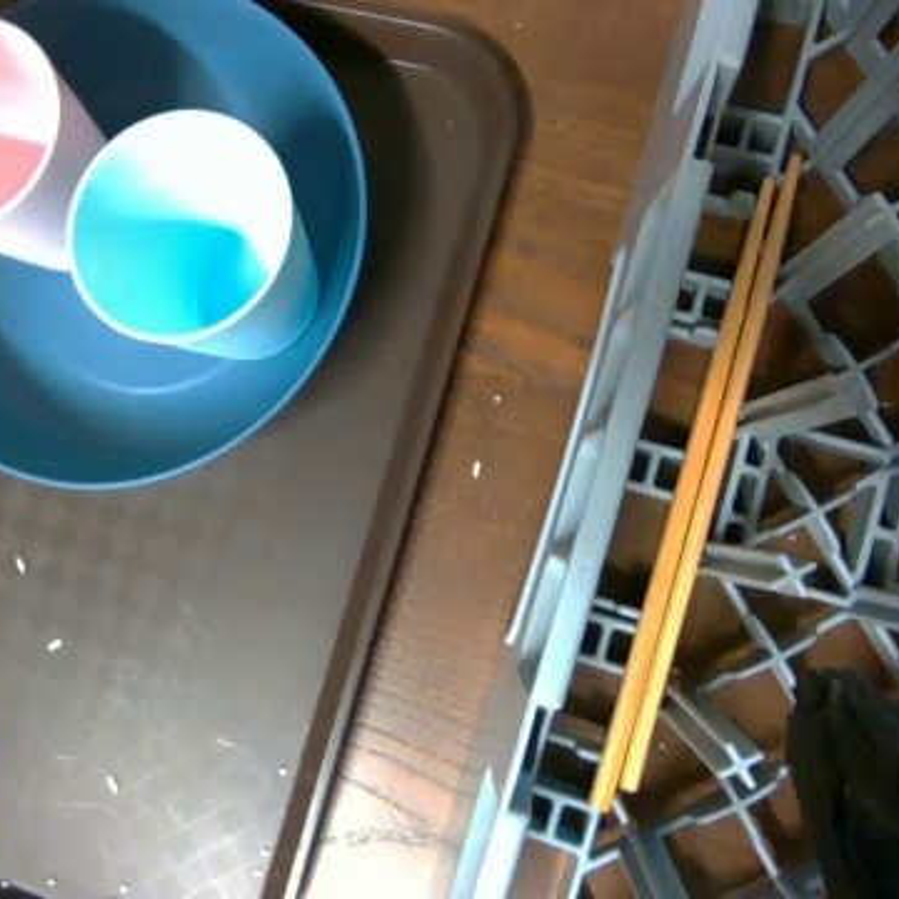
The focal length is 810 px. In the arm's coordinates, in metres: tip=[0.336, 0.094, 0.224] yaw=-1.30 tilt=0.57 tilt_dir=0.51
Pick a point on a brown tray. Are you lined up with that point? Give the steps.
Brown tray: pixel (163, 653)
Going straight down, the gripper lands at: (456, 603)
Offset right in the image ≈ -0.122 m
Offset up in the image ≈ -0.023 m
Image right, in the arm's axes = (cos(yaw), sin(yaw)) = (cos(-1.30), sin(-1.30)) = (0.267, -0.964)
Image up, in the arm's axes = (-sin(yaw), cos(yaw)) = (0.964, 0.267)
Move = offset right · image right + offset up · image up = -0.122 · (0.267, -0.964) + (-0.023) · (0.964, 0.267) = (-0.055, 0.111) m
Target = tip + move = (0.336, 0.094) + (-0.055, 0.111) = (0.281, 0.205) m
Distance to move = √((-0.055)² + 0.111²) = 0.124 m
Lined up (within 0.02 m)? 0.124 ≥ 0.02, so no
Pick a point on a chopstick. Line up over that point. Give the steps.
Chopstick: pixel (690, 510)
Going straight down, the gripper lands at: (456, 603)
Offset right in the image ≈ 0.072 m
Offset up in the image ≈ 0.034 m
Image right, in the arm's axes = (cos(yaw), sin(yaw)) = (cos(-1.30), sin(-1.30)) = (0.267, -0.964)
Image up, in the arm's axes = (-sin(yaw), cos(yaw)) = (0.964, 0.267)
Move = offset right · image right + offset up · image up = 0.072 · (0.267, -0.964) + 0.034 · (0.964, 0.267) = (0.052, -0.060) m
Target = tip + move = (0.336, 0.094) + (0.052, -0.060) = (0.388, 0.034) m
Distance to move = √(0.052² + (-0.060)²) = 0.079 m
Lined up already (within 0.02 m)? 0.079 ≥ 0.02, so no
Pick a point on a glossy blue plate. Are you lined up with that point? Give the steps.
Glossy blue plate: pixel (81, 408)
Going straight down, the gripper lands at: (456, 603)
Offset right in the image ≈ -0.159 m
Offset up in the image ≈ 0.079 m
Image right, in the arm's axes = (cos(yaw), sin(yaw)) = (cos(-1.30), sin(-1.30)) = (0.267, -0.964)
Image up, in the arm's axes = (-sin(yaw), cos(yaw)) = (0.964, 0.267)
Move = offset right · image right + offset up · image up = -0.159 · (0.267, -0.964) + 0.079 · (0.964, 0.267) = (0.034, 0.174) m
Target = tip + move = (0.336, 0.094) + (0.034, 0.174) = (0.370, 0.268) m
Distance to move = √(0.034² + 0.174²) = 0.177 m
Lined up (within 0.02 m)? 0.177 ≥ 0.02, so no
